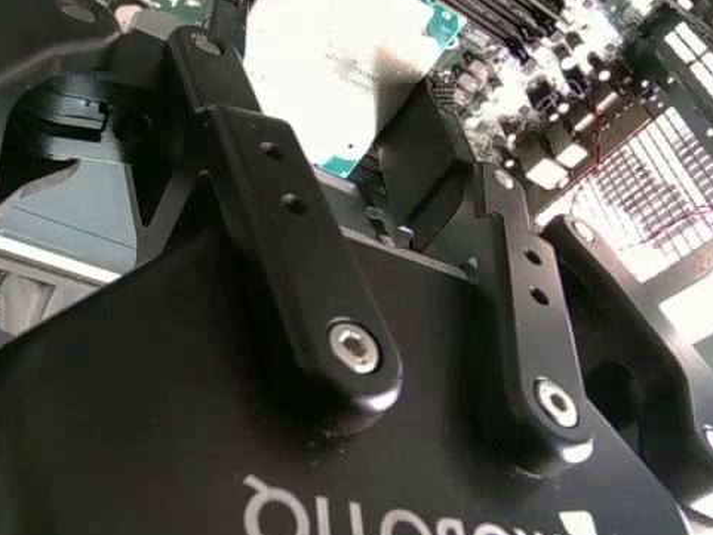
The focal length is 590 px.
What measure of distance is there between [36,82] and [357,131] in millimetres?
84

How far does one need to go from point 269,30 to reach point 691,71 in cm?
26.0

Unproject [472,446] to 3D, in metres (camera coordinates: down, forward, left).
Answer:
(0.023, 0.079, -0.015)

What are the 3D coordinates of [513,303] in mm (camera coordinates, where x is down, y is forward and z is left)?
(5, 92, -24)

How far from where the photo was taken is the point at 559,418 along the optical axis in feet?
0.259

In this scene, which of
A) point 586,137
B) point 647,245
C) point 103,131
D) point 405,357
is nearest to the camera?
point 405,357

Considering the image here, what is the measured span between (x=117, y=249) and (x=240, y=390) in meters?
0.353

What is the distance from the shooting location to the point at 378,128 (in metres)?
0.156

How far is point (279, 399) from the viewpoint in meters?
0.069

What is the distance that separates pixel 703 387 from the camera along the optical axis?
10.8 centimetres

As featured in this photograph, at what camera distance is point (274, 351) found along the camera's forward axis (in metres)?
0.070

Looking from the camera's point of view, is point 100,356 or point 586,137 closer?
point 100,356

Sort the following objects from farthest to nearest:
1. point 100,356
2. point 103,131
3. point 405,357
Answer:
point 103,131 → point 405,357 → point 100,356

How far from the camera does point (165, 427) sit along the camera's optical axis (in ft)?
0.201

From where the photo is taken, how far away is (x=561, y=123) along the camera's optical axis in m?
0.370

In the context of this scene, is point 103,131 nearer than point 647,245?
Yes

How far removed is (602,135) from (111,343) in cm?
35.7

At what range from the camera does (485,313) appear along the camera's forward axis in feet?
0.314

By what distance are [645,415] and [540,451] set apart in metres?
0.044

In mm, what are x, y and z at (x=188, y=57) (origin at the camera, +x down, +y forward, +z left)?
(-38, 103, 30)

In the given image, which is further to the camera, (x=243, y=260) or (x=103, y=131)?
(x=103, y=131)

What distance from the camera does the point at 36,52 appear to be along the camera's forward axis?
88 millimetres
